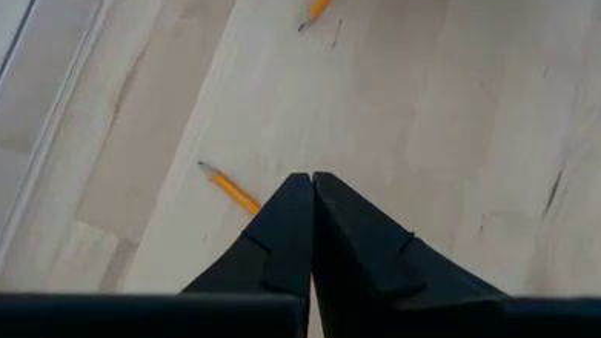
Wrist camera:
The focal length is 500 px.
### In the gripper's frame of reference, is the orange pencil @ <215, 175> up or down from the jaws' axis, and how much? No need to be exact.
0.09m down

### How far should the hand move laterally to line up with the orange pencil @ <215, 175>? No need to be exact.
0.04m to the left

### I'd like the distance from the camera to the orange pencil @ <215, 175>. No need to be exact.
~0.32m

